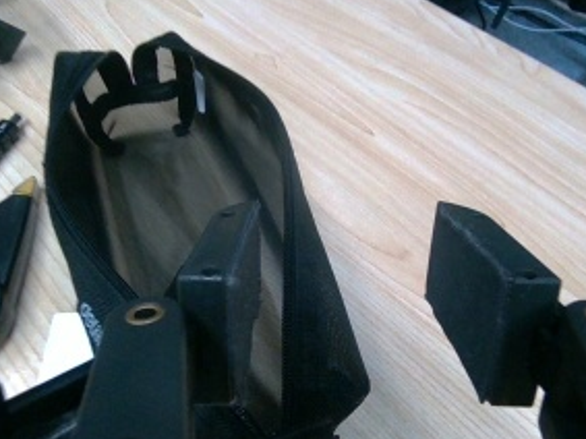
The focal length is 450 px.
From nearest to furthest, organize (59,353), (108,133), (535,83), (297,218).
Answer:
(297,218), (59,353), (108,133), (535,83)

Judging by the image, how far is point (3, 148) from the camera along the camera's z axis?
0.813 ft

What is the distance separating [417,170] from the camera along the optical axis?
0.907 feet

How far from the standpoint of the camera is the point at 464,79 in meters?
0.344

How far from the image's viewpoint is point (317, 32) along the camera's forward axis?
1.191ft

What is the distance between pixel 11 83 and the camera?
0.940 feet

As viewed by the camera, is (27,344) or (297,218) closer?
(297,218)

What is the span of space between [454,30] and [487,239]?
36.6cm

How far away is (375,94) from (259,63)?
8.7 centimetres

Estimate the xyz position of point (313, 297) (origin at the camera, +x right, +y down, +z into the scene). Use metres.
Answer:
(0.006, 0.023, 0.136)

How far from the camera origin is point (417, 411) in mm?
187

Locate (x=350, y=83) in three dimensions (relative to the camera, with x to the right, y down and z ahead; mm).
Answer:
(42, -98, 325)

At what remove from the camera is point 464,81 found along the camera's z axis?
0.343m

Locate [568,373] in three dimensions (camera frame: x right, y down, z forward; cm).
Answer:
(4.1, 2.3, 6.6)

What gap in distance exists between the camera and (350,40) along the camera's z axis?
0.361 metres

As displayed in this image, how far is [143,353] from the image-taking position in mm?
61

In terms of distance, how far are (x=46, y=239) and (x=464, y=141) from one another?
25.5cm

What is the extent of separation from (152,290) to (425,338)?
0.128 meters

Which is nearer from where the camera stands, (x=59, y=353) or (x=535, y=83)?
(x=59, y=353)

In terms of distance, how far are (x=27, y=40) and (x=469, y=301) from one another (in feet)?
1.146

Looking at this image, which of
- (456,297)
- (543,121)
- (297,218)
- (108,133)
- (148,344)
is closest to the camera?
(148,344)

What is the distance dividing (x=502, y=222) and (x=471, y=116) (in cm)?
9.5
